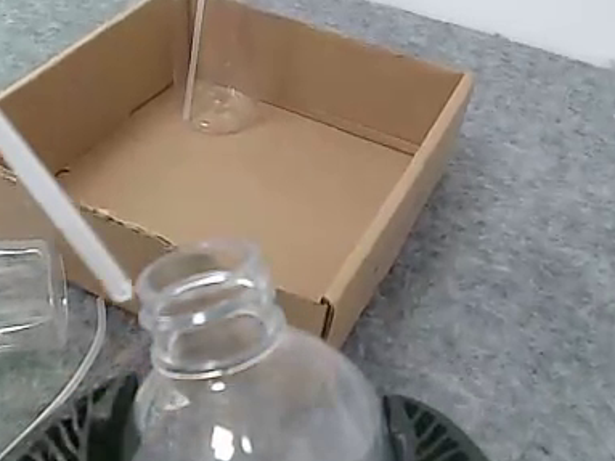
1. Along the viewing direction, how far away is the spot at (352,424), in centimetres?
11.3cm
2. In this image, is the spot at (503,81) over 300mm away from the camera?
yes
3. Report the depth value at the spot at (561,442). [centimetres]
26.4cm
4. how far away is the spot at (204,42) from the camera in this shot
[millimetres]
348mm
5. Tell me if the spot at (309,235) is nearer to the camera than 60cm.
yes
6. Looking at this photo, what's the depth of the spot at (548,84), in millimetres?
438mm
